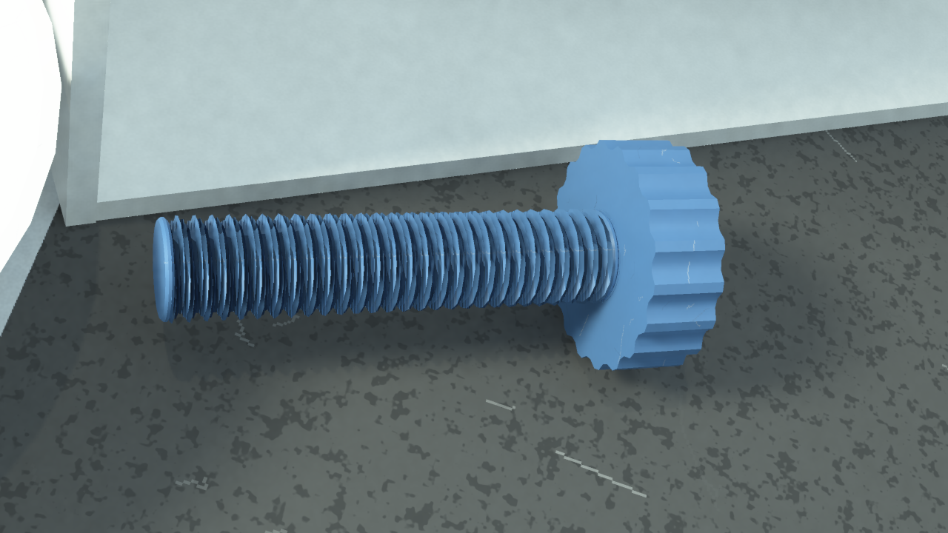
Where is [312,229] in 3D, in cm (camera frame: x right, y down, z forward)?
(-3.0, -0.7, 23.6)

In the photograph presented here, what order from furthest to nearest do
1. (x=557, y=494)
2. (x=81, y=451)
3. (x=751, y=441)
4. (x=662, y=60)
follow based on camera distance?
(x=662, y=60) → (x=751, y=441) → (x=557, y=494) → (x=81, y=451)

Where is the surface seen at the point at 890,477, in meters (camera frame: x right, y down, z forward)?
(0.092, 0.047, 0.278)

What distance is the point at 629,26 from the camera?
338 mm

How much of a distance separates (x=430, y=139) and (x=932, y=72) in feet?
0.533

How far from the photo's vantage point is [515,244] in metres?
0.246

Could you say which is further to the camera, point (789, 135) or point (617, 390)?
point (789, 135)

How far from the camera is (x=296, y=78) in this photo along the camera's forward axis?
0.292m

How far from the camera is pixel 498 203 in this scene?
295 mm

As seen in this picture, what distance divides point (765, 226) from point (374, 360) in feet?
0.372

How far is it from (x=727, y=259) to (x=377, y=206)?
8.7 cm

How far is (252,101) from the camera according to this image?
0.284 meters

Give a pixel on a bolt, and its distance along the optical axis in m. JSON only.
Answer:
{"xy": [589, 257], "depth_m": 0.252}

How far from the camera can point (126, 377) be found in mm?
241

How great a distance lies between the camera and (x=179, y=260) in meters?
0.225

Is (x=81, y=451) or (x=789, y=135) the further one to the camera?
(x=789, y=135)

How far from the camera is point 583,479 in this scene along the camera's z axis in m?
0.256

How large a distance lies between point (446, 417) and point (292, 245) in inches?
2.01
